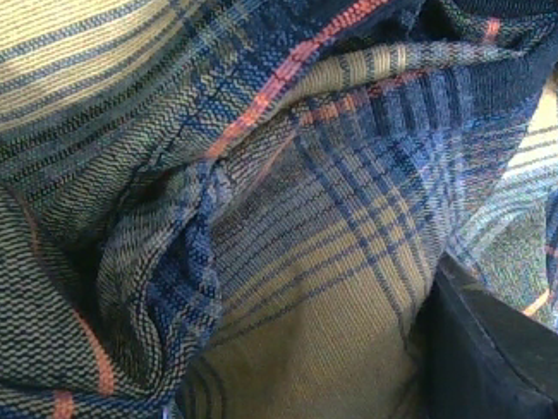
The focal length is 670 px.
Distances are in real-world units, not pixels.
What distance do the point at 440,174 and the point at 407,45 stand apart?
22mm

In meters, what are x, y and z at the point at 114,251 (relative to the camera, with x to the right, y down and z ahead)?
(-0.021, 0.005, 0.088)

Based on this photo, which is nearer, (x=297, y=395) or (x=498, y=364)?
(x=498, y=364)

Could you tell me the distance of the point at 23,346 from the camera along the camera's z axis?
6.5cm

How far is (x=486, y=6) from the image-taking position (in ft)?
0.321

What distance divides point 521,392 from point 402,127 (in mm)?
42

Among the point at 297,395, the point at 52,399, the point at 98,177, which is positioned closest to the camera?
the point at 52,399

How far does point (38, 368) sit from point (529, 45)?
0.085 m

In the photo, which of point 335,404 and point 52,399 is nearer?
point 52,399

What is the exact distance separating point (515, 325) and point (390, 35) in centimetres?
4.6

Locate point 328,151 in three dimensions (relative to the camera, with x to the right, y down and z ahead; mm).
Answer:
(7, -8, 97)

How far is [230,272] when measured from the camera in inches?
3.97

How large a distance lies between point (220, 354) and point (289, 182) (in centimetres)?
3.0

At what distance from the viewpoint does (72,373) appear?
0.069 metres

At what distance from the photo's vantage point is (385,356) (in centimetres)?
10.8

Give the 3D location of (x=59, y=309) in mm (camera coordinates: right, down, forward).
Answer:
(-22, 10, 70)

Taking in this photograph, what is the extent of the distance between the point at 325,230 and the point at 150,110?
1.27 inches

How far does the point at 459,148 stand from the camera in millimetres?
105

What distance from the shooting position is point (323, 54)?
3.59 inches

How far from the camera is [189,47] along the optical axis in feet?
0.269

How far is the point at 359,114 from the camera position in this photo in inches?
3.75

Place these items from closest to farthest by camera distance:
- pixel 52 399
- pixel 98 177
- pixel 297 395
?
pixel 52 399 → pixel 98 177 → pixel 297 395

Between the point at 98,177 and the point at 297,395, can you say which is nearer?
the point at 98,177
